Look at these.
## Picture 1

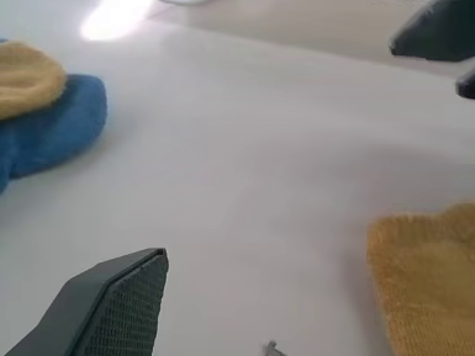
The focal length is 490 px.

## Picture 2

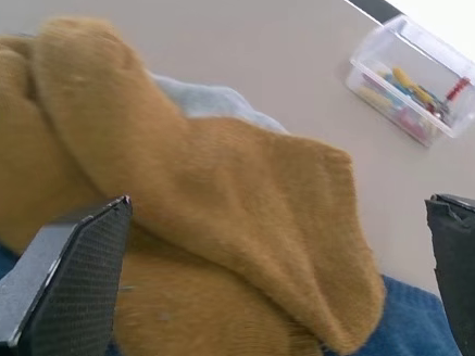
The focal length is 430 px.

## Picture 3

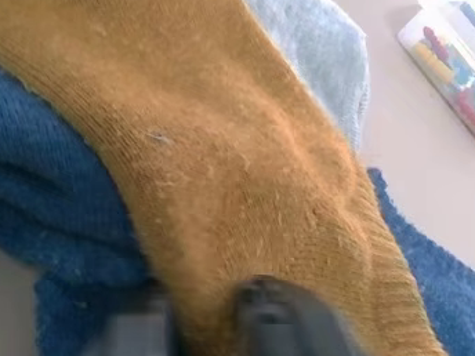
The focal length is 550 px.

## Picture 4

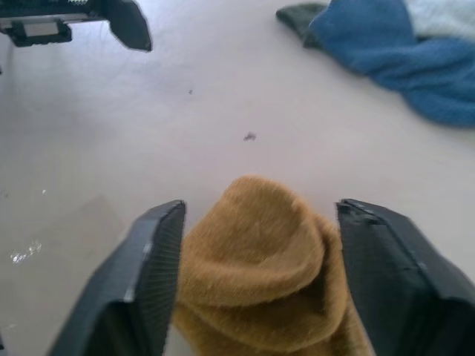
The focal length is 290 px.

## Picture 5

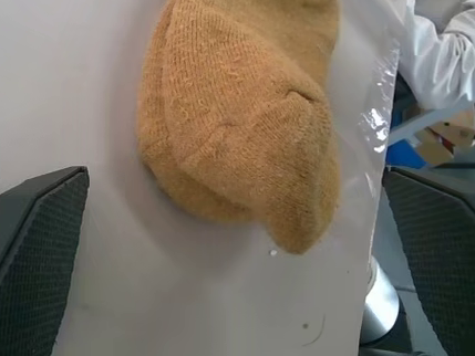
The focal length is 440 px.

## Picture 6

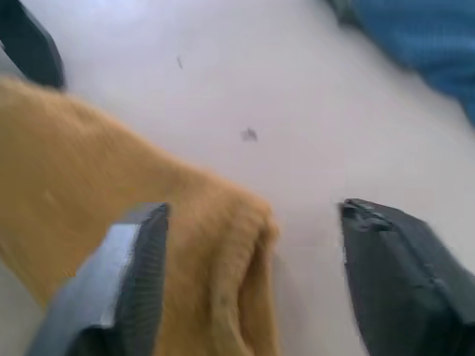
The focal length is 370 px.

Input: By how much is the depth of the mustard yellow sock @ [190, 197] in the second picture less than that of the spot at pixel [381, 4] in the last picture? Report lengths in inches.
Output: 4
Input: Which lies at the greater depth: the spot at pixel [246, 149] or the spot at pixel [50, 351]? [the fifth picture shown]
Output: spot at pixel [246, 149]
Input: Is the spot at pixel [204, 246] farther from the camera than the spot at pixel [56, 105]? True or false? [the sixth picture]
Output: False
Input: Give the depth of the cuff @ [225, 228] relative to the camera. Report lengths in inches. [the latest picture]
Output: 5
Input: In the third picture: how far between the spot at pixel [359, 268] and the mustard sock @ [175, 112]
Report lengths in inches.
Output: 2
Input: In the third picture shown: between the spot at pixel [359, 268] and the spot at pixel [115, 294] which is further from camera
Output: spot at pixel [359, 268]
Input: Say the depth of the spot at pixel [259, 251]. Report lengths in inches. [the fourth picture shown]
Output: 5
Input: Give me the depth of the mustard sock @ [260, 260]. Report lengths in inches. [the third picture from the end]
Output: 5
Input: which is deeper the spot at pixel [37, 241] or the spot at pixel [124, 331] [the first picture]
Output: spot at pixel [37, 241]
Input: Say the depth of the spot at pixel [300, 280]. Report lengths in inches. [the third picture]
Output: 4
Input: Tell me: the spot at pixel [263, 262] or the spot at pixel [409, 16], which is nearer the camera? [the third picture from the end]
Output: spot at pixel [263, 262]
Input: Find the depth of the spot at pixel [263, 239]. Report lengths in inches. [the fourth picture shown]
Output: 6
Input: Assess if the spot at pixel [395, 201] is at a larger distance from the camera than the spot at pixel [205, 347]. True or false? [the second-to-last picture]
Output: False
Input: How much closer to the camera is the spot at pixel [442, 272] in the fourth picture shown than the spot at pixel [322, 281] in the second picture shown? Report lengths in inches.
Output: 4
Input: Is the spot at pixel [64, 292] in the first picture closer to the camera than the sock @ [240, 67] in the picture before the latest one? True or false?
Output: True
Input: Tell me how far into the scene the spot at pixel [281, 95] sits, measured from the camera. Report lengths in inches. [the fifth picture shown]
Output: 4
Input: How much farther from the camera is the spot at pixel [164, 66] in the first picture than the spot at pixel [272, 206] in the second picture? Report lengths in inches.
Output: 7
